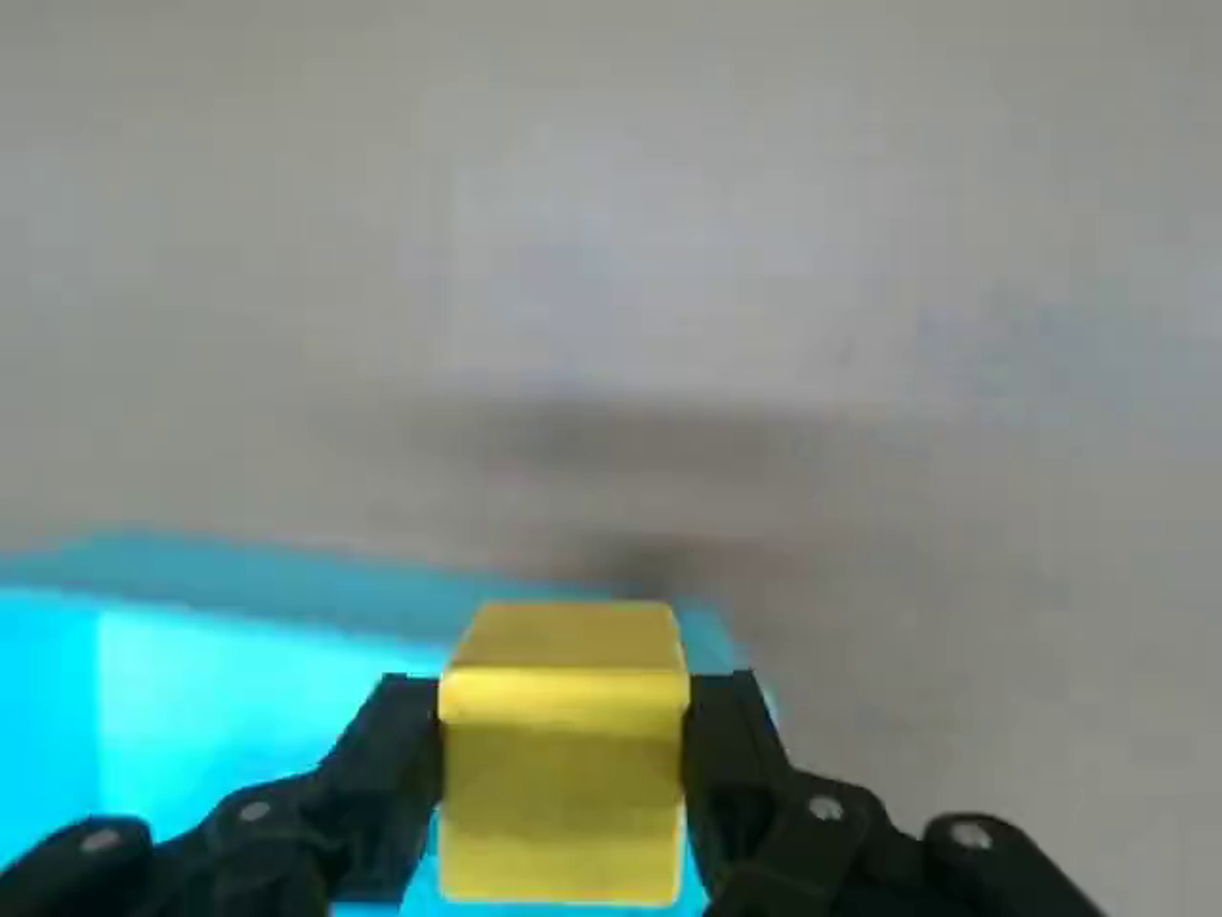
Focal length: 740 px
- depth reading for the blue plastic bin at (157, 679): 36.4 cm
